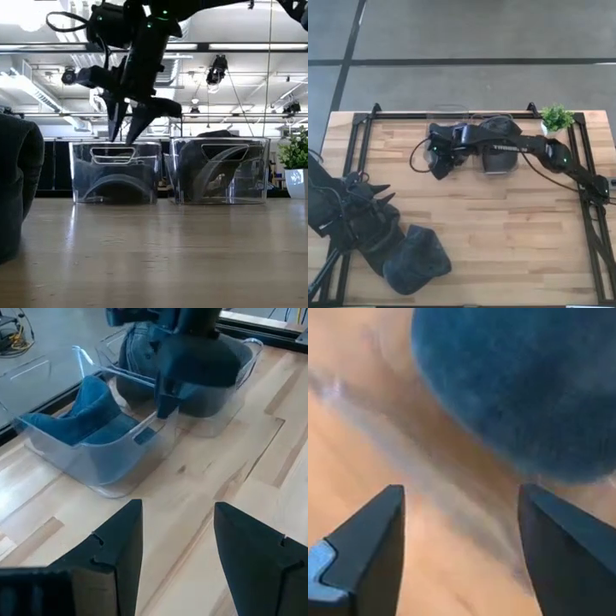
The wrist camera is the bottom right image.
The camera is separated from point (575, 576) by 3 inches.
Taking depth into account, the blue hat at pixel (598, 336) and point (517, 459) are 2 inches apart.
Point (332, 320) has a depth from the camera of 8 inches.
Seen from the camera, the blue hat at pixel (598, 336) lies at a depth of 6 inches.
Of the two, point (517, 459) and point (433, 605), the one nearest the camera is point (517, 459).
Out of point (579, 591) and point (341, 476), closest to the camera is point (579, 591).
